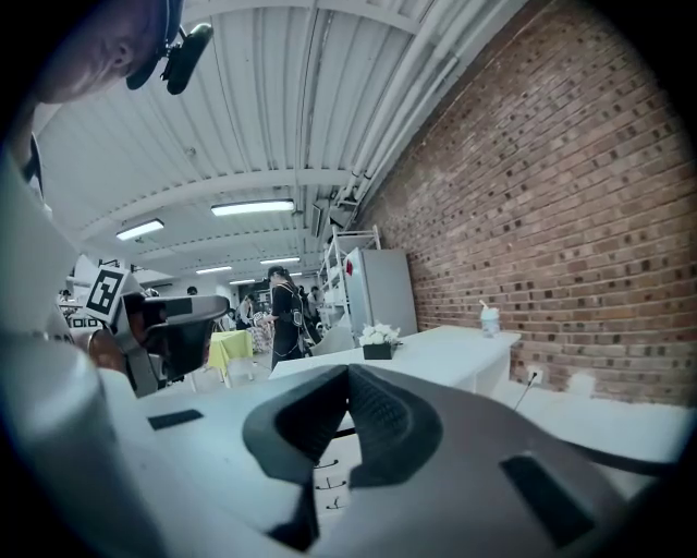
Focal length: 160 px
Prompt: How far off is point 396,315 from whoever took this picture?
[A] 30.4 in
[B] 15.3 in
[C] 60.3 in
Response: [C] 60.3 in

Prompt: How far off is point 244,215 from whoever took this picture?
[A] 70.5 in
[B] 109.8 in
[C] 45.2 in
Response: [B] 109.8 in

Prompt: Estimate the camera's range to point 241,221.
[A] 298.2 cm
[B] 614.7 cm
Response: [A] 298.2 cm

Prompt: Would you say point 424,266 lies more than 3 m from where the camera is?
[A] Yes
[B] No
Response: [B] No

